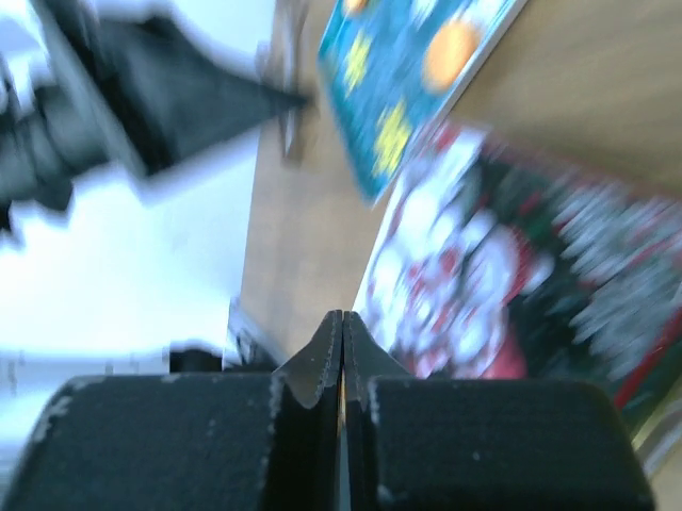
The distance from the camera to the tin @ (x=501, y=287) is 0.175 metres.
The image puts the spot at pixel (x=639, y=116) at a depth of 0.188 metres.
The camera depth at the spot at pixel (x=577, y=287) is 0.146 metres.
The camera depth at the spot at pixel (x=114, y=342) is 0.745 metres.
